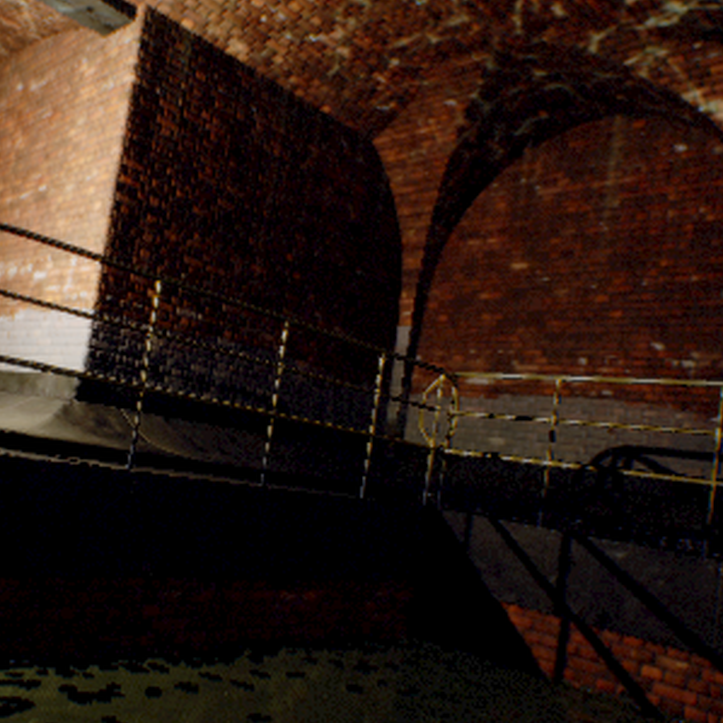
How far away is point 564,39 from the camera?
8267 mm

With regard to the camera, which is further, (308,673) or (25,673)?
(308,673)

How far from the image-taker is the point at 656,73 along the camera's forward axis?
8303mm

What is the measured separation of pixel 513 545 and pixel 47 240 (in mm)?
4735

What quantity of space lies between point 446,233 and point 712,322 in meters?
3.47

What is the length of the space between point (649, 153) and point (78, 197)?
6353 mm

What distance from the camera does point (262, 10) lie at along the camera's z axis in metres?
7.83

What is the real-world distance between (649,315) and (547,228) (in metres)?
1.69

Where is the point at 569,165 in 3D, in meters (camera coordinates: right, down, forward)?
(2.37, -2.34, 10.14)

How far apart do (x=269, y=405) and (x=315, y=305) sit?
1418mm

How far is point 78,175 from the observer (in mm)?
7703

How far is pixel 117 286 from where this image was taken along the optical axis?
7305 mm

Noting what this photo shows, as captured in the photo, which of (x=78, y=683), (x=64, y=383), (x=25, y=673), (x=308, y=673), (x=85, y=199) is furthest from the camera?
(x=85, y=199)

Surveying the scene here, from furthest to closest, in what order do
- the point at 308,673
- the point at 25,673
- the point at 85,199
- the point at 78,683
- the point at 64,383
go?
the point at 85,199 > the point at 64,383 > the point at 308,673 > the point at 78,683 > the point at 25,673

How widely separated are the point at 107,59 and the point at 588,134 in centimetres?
573

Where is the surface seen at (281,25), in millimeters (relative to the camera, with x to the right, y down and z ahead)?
(-888, -3444, 8068)

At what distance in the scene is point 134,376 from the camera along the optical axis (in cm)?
748

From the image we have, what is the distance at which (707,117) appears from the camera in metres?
8.38

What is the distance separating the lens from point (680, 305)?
9.04 m

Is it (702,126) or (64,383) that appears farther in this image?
(702,126)

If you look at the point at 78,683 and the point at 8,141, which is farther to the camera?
the point at 8,141

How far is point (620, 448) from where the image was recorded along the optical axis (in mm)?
9087

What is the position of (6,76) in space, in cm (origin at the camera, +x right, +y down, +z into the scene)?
(-459, -368, 938)
